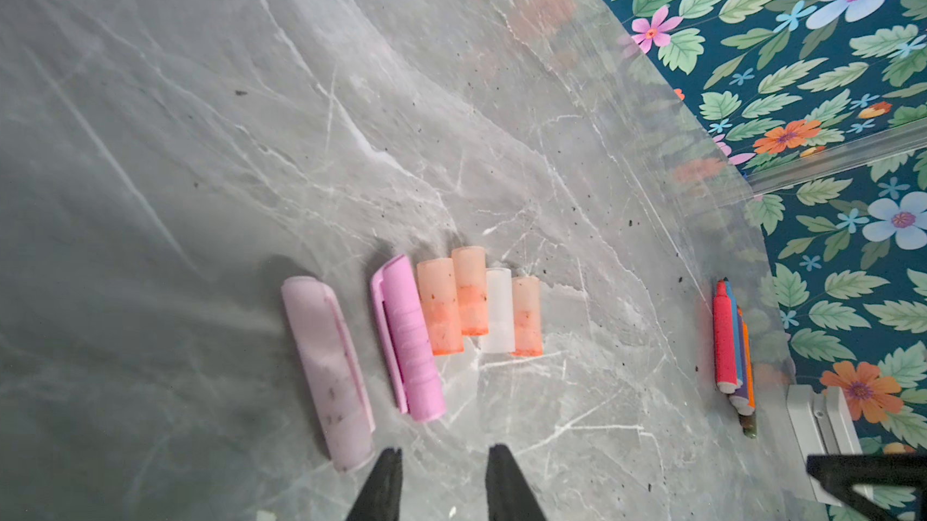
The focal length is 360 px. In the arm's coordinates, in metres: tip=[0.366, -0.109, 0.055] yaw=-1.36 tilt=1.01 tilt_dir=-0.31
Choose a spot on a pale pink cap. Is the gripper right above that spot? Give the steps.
Pale pink cap: pixel (470, 257)
Going straight down, the gripper lands at: (367, 456)
Error right in the image ≈ 0.035 m
Error up in the image ≈ 0.071 m
Image right, in the arm's axes = (cos(yaw), sin(yaw)) = (cos(-1.36), sin(-1.36)) = (0.209, -0.978)
Image up, in the arm's axes = (-sin(yaw), cos(yaw)) = (0.978, 0.209)
Move = error right × image right + error up × image up = 0.035 × (0.209, -0.978) + 0.071 × (0.978, 0.209) = (0.077, -0.019) m
Target = tip + move = (0.366, -0.109) + (0.077, -0.019) = (0.443, -0.128) m
Distance to move = √(0.077² + (-0.019)²) = 0.079 m
Lined up (within 0.02 m)? 0.079 ≥ 0.02, so no
